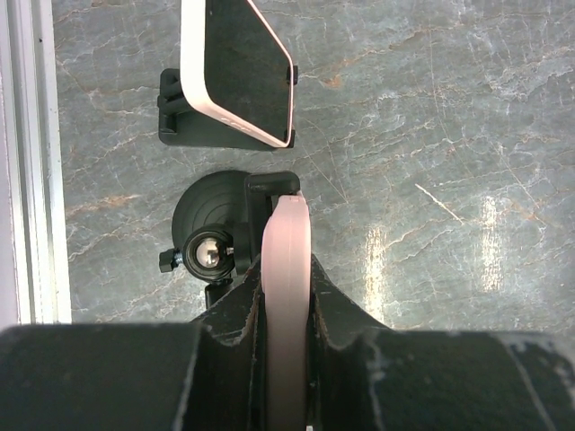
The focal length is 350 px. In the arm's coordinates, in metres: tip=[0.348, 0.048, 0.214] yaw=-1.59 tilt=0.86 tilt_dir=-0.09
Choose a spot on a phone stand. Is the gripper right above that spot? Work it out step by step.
Phone stand: at (182, 126)
Spot straight below the gripper: (288, 260)
Error right in the image ≈ -0.084 m
Error up in the image ≈ 0.100 m
Image right, in the arm's axes = (cos(yaw), sin(yaw)) = (cos(-1.59), sin(-1.59)) = (-0.019, -1.000)
Image up, in the arm's axes = (-sin(yaw), cos(yaw)) = (1.000, -0.019)
Move = error right × image right + error up × image up = -0.084 × (-0.019, -1.000) + 0.100 × (1.000, -0.019) = (0.102, 0.082) m
Target = tip + move = (0.348, 0.048) + (0.102, 0.082) = (0.450, 0.130) m
Distance to move = √(0.102² + 0.082²) = 0.131 m
Lined up (within 0.02 m)? 0.131 ≥ 0.02, so no
